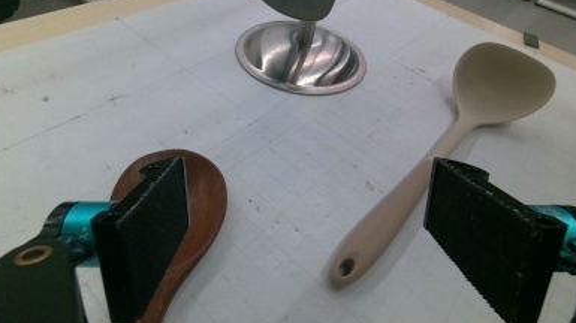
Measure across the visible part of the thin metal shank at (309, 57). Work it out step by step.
Real span ≈ 14.4 cm
Opposite edges: (238, 57), (362, 57)
Span in pixels = 362 - 238 = 124 px
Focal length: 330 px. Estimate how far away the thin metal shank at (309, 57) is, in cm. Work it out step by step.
Depth = focal length · real span / span in pixels = 330 · 14.4 / 124 = 38.3 cm
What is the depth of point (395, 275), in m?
0.211
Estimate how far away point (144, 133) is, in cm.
26.6
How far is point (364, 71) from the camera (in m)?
0.362
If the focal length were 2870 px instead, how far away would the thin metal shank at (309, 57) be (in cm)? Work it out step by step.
Depth = focal length · real span / span in pixels = 2870 · 14.4 / 124 = 333.3 cm
